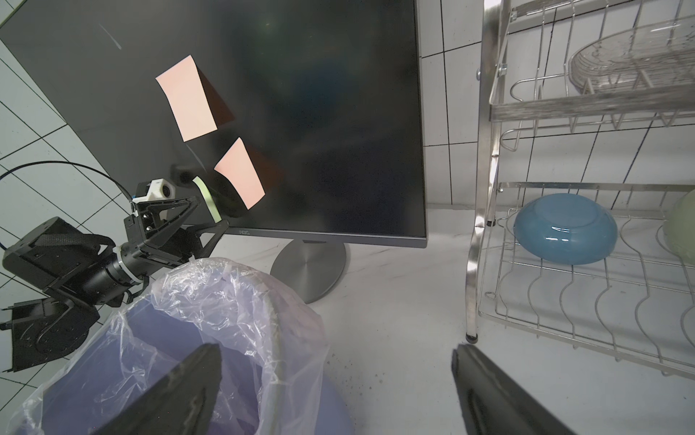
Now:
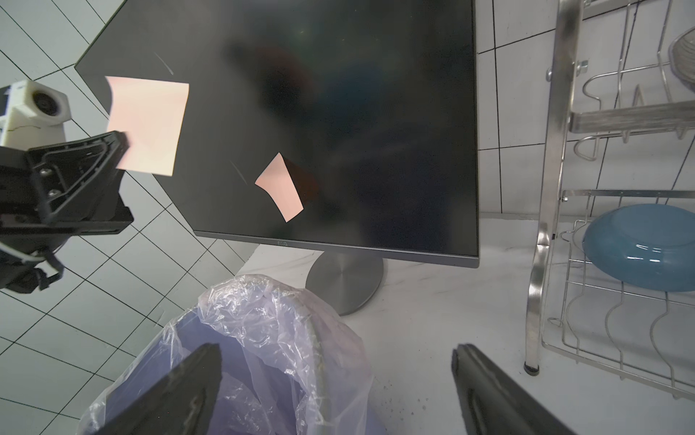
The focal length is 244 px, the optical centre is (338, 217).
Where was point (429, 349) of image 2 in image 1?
[386, 328]
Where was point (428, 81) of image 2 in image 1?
[379, 73]
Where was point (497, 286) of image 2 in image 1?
[446, 269]
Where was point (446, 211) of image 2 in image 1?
[397, 196]
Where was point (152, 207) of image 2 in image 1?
[97, 197]
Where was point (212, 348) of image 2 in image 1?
on the gripper
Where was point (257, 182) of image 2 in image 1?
[217, 167]
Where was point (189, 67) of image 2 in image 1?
[139, 42]
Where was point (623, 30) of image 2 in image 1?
[539, 44]
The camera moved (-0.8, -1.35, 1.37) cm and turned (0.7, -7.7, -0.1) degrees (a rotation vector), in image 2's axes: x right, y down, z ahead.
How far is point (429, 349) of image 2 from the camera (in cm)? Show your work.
In image 1: (386, 328)
Lens distortion: small, but non-square pixels can throw off triangulation
Depth: about 39.9 cm
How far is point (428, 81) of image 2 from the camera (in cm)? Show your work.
In image 1: (379, 73)
Lens distortion: small, but non-square pixels can throw off triangulation
Depth: about 20.0 cm
